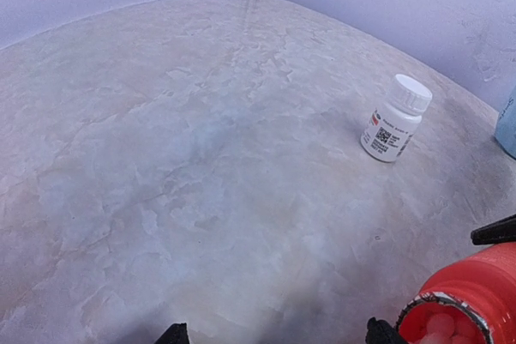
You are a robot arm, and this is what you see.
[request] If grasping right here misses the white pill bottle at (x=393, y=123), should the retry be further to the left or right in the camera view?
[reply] right
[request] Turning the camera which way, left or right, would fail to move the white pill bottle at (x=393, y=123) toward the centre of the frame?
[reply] left
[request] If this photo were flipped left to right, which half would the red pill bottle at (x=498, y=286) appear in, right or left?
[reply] left
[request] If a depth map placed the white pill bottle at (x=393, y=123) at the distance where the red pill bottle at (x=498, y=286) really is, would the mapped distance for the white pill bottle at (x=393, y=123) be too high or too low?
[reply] too low
